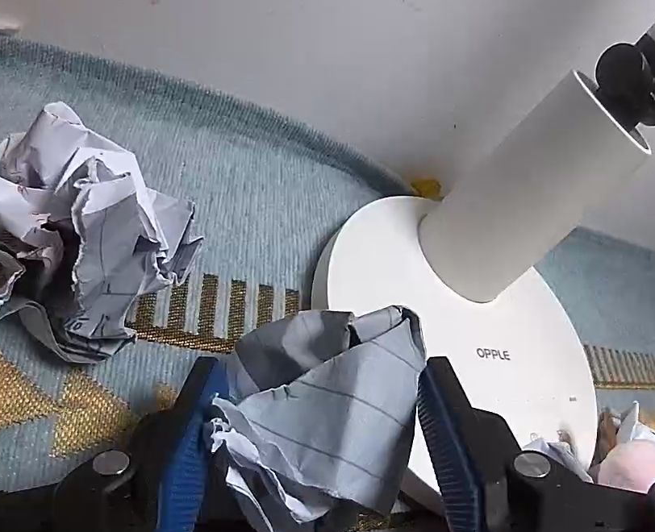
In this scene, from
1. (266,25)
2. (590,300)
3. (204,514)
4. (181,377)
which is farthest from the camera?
(590,300)

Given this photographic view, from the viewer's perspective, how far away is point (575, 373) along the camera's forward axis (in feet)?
0.732

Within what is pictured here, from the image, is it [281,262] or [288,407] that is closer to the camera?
[288,407]

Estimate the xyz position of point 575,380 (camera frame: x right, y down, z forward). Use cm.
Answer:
(12.3, 5.8, 22.0)

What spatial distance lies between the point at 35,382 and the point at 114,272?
4.5 centimetres

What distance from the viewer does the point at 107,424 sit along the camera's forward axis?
0.409 ft

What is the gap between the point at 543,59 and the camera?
0.208 m

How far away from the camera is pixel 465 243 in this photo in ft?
0.657

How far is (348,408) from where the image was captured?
10.3 centimetres

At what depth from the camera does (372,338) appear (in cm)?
11.7

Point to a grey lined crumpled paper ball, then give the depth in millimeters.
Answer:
(325, 430), 102 millimeters

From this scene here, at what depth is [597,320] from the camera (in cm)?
30.5

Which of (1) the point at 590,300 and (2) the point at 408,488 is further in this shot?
(1) the point at 590,300

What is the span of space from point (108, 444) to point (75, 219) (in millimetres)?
66

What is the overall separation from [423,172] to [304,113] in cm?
7.5

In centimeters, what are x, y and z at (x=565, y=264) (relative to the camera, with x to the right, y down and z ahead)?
(16.4, 0.1, 31.6)

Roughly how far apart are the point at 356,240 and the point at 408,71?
84 mm

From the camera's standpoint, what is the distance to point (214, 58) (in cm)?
19.5
